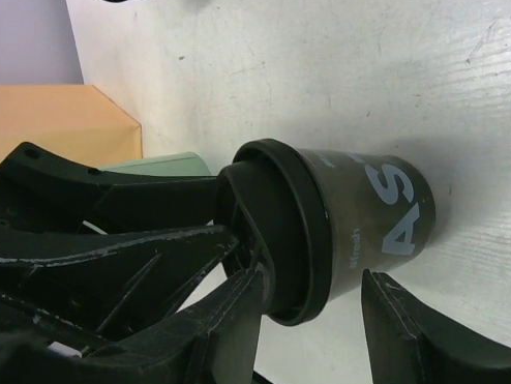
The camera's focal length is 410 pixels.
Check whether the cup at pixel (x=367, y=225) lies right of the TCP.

Yep

